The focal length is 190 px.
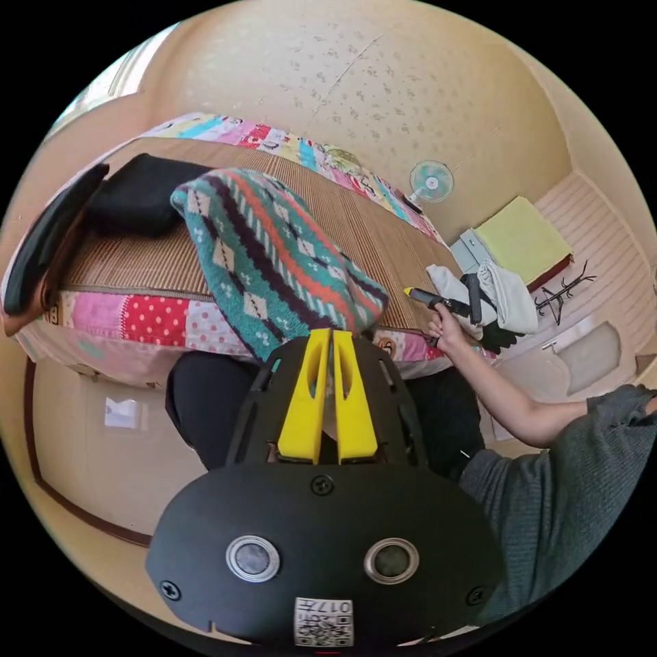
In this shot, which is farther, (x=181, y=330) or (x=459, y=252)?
(x=459, y=252)

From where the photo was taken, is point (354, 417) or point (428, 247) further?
point (428, 247)

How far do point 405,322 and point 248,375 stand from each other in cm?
45.6

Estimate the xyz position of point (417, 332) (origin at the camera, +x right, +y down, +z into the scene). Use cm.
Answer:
(26.9, -1.1, 57.2)

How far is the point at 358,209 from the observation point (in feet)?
2.82

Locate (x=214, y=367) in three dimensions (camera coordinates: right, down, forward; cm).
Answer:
(-21.2, 5.8, 30.9)

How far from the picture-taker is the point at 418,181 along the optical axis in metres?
1.42

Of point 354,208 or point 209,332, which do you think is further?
point 354,208

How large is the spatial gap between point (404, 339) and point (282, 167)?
95.4 centimetres

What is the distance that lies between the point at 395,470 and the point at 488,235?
331.8 cm

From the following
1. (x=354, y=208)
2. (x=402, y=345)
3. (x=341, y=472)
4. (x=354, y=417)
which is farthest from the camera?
(x=354, y=208)

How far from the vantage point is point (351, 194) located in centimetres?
94.0

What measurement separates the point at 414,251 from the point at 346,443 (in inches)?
43.99

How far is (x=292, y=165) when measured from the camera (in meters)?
0.76

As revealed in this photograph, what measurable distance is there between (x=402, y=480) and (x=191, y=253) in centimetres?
46.9

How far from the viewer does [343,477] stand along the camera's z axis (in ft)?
0.16

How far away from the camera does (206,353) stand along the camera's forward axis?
0.32 m

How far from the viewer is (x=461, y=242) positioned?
2.25 meters

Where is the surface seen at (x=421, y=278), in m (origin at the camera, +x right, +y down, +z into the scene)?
(0.420, -0.263, 0.817)

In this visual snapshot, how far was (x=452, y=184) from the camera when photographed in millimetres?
1305

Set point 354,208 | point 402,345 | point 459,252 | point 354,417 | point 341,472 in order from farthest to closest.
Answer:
point 459,252 > point 354,208 > point 402,345 > point 354,417 > point 341,472

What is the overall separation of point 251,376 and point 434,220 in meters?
2.81

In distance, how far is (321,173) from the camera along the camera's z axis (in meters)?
0.92
